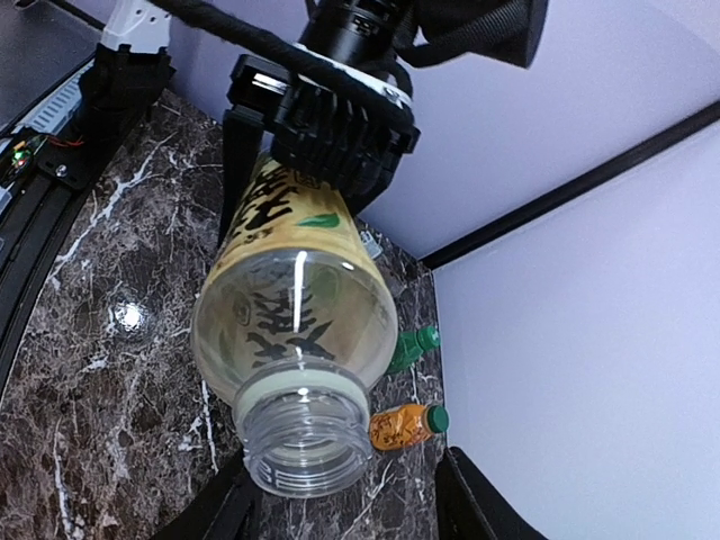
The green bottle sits 414mm from the gripper's fingertips.
